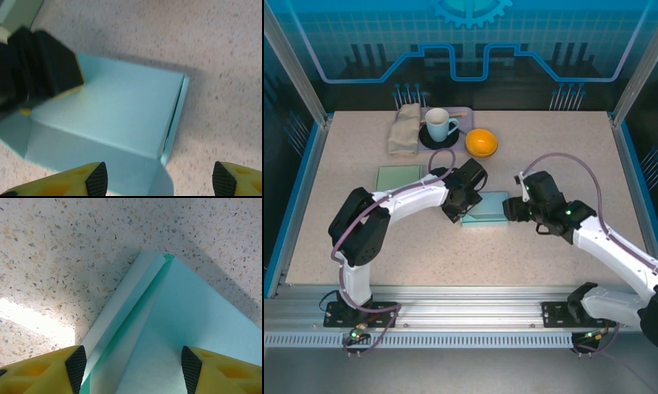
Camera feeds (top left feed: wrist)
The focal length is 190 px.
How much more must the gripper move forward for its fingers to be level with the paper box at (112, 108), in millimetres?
102

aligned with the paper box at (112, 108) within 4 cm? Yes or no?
no

